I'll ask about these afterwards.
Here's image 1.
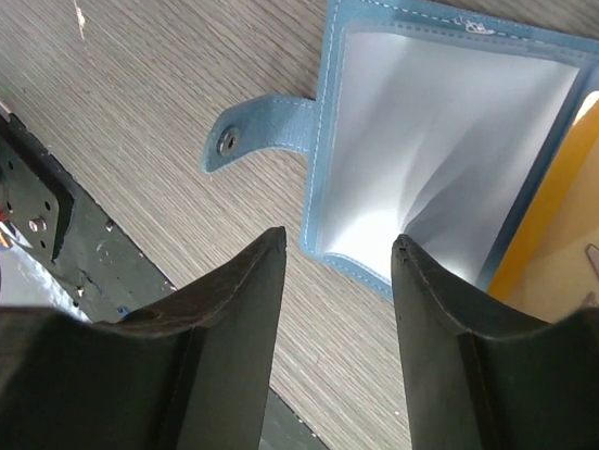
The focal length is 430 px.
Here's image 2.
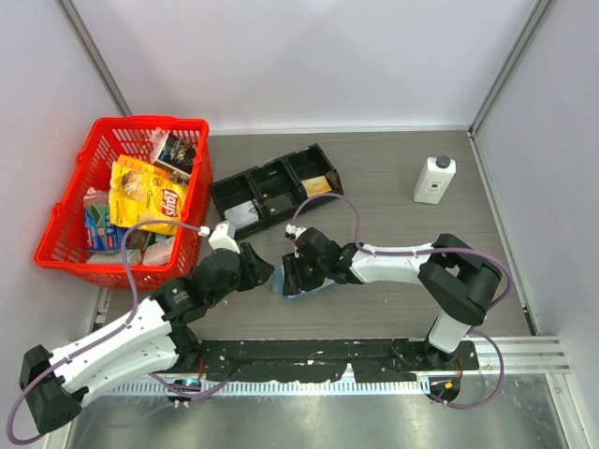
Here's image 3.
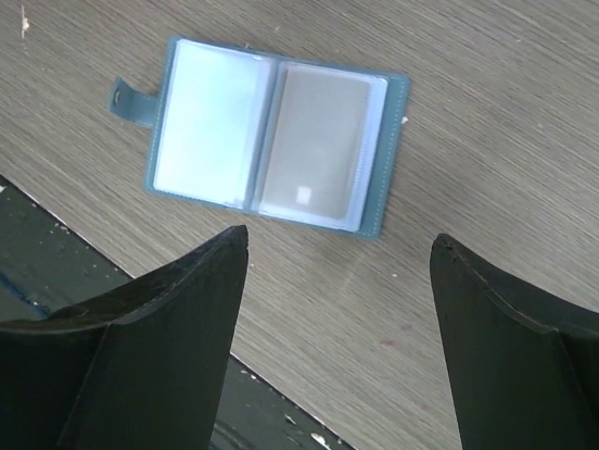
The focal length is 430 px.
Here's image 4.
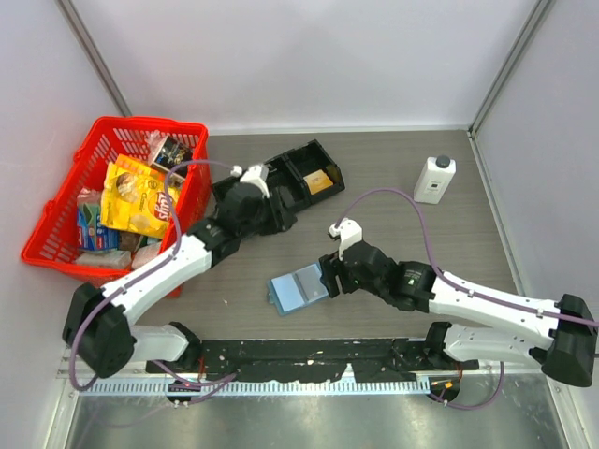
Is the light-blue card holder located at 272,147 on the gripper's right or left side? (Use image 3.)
Left, judging by the image.
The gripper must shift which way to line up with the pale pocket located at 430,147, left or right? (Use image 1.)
Going by the photo, right.
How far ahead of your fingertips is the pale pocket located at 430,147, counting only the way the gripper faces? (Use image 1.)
That'd be 1.2 cm.
